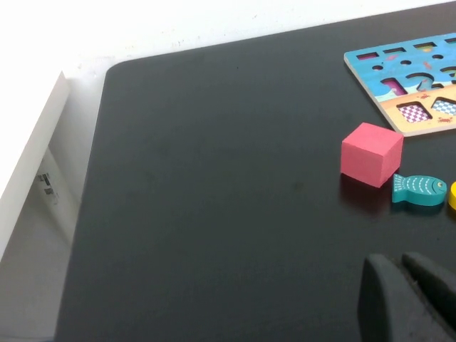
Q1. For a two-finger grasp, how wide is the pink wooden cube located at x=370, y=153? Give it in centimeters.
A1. 4.7

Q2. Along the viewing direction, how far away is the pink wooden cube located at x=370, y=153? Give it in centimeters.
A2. 31.2

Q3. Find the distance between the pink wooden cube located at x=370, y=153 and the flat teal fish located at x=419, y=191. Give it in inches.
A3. 1.6

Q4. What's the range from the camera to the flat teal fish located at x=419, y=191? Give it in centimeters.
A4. 30.0

